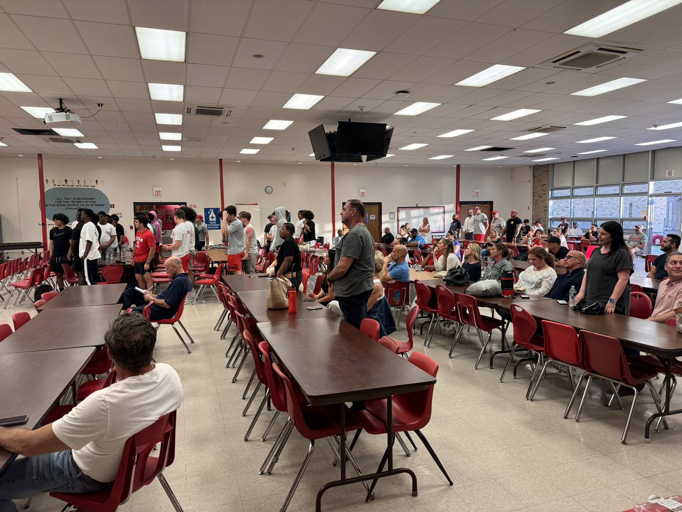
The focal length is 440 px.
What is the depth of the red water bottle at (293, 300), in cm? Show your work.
Edges: (292, 287), (292, 313)
Real size: about 22.9 cm
Size in pixels = 313 - 287 = 26 px
Distance from the camera = focal length * real size / size in pixels = 440 * 22.9 / 26 = 387.5 cm
